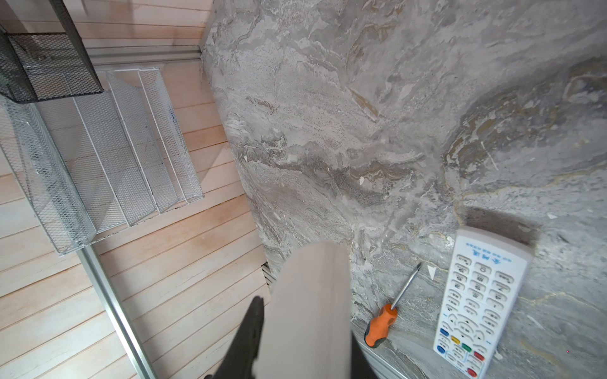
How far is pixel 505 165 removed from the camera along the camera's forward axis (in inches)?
6.77

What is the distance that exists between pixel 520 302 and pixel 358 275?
0.662ft

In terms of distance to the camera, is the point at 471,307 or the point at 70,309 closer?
the point at 471,307

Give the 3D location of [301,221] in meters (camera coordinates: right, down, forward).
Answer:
(0.027, 0.072, 0.466)

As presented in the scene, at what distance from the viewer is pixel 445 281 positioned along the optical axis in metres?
0.246

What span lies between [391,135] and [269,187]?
1.146 feet

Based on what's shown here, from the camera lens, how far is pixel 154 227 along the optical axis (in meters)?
0.638

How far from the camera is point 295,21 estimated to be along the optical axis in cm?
29.6

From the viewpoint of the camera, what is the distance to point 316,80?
0.301m

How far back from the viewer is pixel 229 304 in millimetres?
771

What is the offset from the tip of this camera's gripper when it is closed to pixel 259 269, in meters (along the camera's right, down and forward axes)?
(-0.116, 0.254, 0.734)

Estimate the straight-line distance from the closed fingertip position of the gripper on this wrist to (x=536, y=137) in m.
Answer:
0.209

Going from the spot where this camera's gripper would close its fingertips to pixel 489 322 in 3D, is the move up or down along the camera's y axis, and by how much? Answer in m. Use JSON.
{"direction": "down", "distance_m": 0.070}

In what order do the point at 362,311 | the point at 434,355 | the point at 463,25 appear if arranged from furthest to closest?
the point at 362,311 > the point at 434,355 > the point at 463,25

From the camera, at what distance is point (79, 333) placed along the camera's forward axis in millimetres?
551

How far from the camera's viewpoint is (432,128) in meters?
0.206

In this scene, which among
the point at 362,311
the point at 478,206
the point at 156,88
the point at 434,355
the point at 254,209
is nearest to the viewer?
the point at 478,206

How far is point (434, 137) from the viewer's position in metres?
0.206

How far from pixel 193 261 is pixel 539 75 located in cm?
79.8

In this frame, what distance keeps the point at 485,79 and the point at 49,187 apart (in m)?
0.710

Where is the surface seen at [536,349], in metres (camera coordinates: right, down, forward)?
(0.230, 0.141, 0.197)

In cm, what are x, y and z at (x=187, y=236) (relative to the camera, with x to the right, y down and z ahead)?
(-33.0, 15.3, 68.8)

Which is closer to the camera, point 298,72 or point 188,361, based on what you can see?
point 298,72

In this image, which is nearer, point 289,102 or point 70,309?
point 289,102

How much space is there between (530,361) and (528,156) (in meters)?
0.191

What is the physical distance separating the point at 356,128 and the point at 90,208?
63.4cm

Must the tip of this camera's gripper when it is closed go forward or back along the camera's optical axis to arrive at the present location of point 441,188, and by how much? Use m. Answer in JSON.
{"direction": "forward", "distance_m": 0.122}
